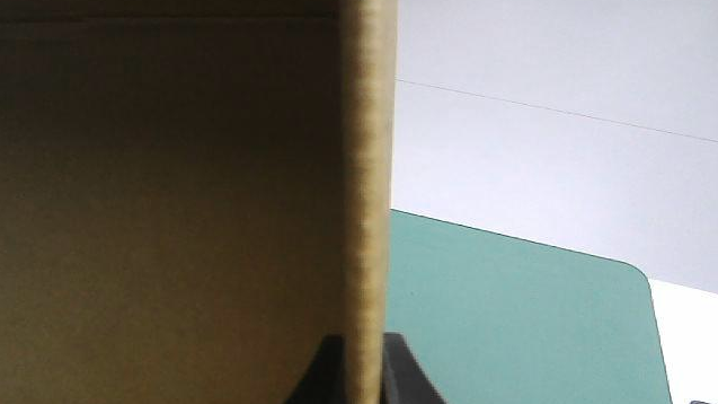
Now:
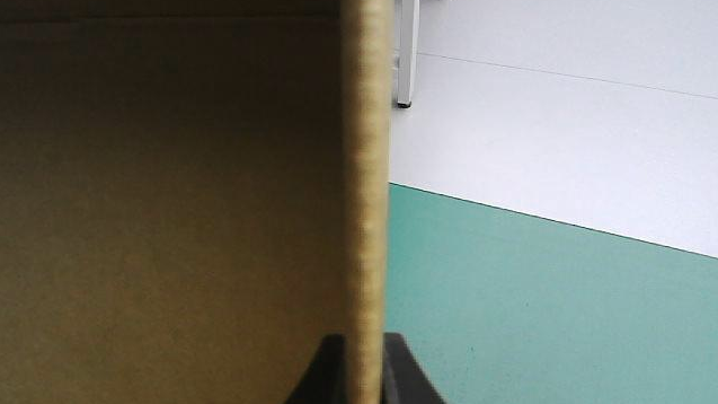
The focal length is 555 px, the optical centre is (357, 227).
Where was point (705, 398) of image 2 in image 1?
[548, 362]
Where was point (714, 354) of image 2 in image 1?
[555, 325]
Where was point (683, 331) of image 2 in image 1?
[531, 307]
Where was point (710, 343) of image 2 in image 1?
[553, 316]
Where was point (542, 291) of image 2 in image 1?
[417, 279]
